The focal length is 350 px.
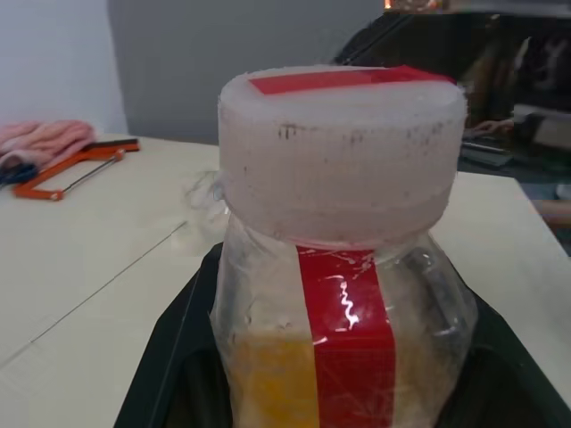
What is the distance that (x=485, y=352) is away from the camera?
0.200 feet

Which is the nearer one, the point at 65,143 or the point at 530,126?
the point at 530,126

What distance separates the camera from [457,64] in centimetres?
9.4

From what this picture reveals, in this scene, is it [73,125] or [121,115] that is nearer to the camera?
[73,125]

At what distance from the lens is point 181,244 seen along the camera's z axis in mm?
361

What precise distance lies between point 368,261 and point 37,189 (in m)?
0.55

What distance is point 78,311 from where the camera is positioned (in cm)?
27.0

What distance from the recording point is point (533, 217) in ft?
1.42

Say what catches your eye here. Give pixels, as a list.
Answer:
- red label strip (346,342)

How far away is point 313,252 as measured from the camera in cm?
6.1

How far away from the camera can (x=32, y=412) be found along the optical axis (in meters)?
0.20

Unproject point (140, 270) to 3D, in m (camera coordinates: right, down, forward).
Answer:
(-0.133, 0.051, 0.320)

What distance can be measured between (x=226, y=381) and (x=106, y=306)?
0.25 metres

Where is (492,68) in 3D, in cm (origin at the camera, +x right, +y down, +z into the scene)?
(5.4, -3.9, 9.3)

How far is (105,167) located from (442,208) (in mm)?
607

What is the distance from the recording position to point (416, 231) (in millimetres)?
61

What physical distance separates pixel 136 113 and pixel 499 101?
2.772ft

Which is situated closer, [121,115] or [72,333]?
[72,333]
